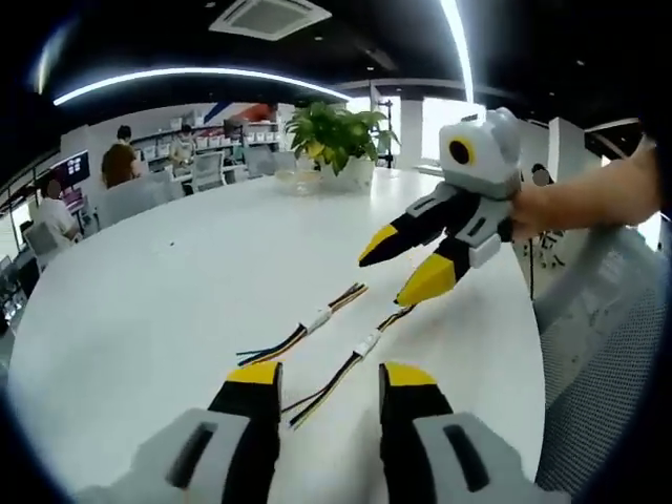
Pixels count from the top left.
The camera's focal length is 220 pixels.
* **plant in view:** Y.
